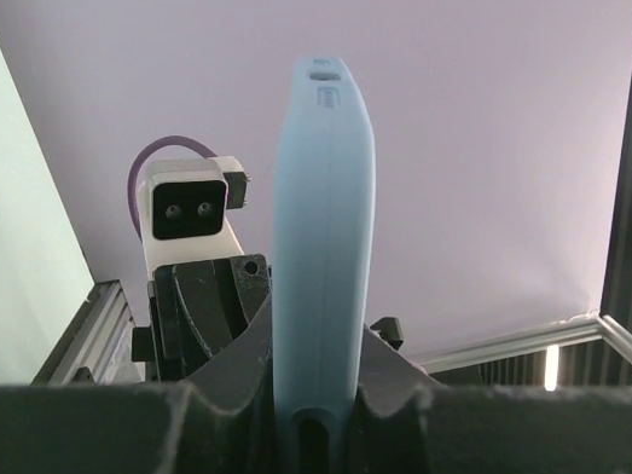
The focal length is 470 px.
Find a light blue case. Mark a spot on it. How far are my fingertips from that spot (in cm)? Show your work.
Where the fingertips would meet: at (310, 300), depth ~ 14.9 cm
Light blue case: at (324, 168), depth ~ 6.5 cm
Forward = object depth - fingertip depth = 6.5 - 14.9 = -8.4 cm
Right of the fingertips ~ 0.3 cm
Down from the fingertips ~ -2.8 cm
Total distance = sqrt(forward**2 + right**2 + down**2) = sqrt((-8.4)**2 + 0.3**2 + (-2.8)**2) = 8.9 cm
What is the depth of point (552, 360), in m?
3.470
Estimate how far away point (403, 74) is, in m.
0.735
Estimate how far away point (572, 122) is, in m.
0.809
